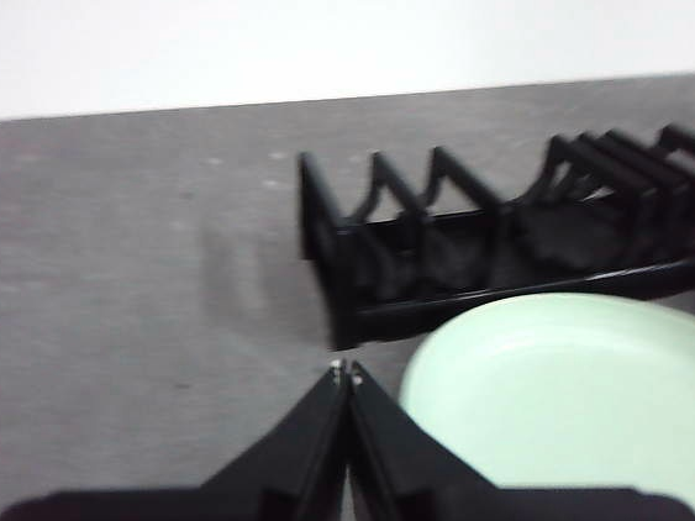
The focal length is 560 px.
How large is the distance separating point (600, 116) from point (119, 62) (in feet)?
1.952

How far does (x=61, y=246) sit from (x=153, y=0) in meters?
0.382

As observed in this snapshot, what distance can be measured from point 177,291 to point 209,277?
2.6 cm

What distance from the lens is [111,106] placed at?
27.76 inches

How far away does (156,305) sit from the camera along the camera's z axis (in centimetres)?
35.8

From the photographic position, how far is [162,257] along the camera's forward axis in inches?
16.12

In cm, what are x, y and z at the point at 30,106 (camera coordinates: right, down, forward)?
(-38.1, -18.5, 67.9)

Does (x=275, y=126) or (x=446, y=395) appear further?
(x=275, y=126)

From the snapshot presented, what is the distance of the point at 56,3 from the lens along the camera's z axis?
0.637 meters

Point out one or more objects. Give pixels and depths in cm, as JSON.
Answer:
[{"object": "green plate", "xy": [572, 403], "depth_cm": 29.0}]

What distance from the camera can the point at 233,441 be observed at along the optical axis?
0.267 m

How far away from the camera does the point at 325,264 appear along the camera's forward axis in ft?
1.148

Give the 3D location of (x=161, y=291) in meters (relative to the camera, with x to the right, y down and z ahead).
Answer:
(-0.123, 0.021, 0.370)

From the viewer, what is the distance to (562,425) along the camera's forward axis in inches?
10.93

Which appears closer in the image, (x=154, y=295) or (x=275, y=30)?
(x=154, y=295)

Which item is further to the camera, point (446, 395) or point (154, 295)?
point (154, 295)

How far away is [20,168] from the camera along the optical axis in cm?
54.4

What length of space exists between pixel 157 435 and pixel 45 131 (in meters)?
0.502
